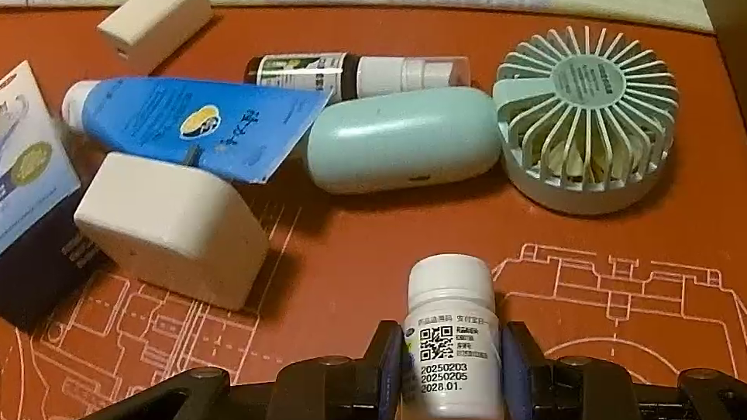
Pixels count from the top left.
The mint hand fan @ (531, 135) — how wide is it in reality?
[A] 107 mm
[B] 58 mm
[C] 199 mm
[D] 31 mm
[B]
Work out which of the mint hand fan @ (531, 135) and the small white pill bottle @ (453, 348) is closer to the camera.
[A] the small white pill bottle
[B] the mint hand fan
[A]
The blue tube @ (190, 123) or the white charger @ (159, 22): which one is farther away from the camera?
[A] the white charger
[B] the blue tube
[A]
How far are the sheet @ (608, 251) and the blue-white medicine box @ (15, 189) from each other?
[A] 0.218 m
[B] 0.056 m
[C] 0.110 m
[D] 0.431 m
[A]
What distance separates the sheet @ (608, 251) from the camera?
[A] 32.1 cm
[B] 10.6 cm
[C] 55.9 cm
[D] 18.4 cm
[D]
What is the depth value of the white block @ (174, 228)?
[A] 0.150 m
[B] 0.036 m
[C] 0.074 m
[A]
